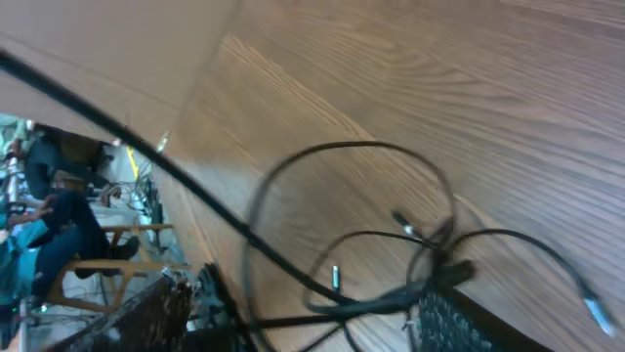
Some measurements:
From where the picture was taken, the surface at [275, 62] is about 61.9 centimeters away.
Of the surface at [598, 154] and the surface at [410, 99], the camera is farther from the surface at [410, 99].
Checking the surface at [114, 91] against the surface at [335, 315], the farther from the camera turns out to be the surface at [114, 91].
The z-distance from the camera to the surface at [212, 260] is 60.8 centimeters.
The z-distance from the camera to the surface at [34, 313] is 147.5 centimeters.
